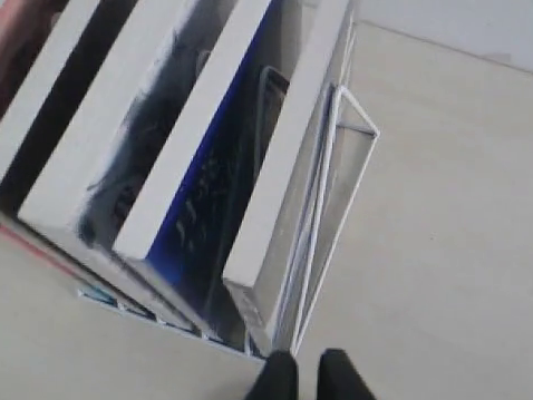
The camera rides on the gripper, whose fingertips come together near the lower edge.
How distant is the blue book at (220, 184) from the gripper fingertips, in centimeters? 13.0 centimetres
